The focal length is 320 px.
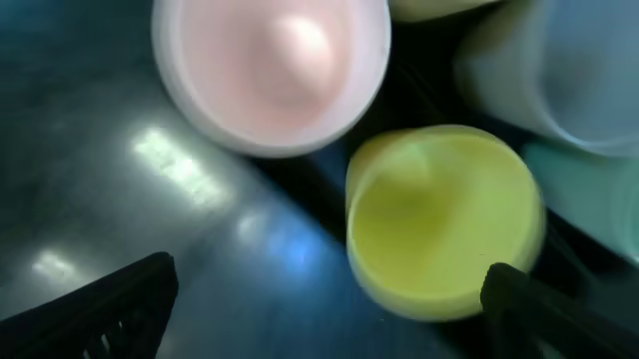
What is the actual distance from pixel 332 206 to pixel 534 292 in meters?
0.156

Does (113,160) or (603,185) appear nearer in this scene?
(603,185)

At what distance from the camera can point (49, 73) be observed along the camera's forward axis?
7.72 inches

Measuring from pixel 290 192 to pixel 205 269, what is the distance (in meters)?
0.081

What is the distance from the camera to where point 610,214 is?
0.514 ft

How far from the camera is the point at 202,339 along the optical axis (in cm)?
23.5

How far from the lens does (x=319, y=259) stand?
23.4 cm

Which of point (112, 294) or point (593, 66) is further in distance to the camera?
point (593, 66)

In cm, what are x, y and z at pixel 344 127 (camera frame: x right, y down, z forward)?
(1.3, -2.1, 13.0)

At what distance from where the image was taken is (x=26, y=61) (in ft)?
0.636

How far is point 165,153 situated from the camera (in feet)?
0.692

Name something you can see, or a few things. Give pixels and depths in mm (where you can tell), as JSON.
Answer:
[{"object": "yellow cup", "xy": [438, 219], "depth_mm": 160}, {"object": "pale pink cup", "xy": [270, 69]}]

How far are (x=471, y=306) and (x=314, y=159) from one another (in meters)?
0.125

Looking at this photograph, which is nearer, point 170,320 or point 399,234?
point 399,234

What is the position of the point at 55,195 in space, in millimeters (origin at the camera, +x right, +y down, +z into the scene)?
(-167, 10, 208)

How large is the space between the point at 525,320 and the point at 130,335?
0.097 metres

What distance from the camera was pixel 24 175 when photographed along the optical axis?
204 millimetres

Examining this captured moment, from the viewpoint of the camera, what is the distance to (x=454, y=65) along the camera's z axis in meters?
0.200
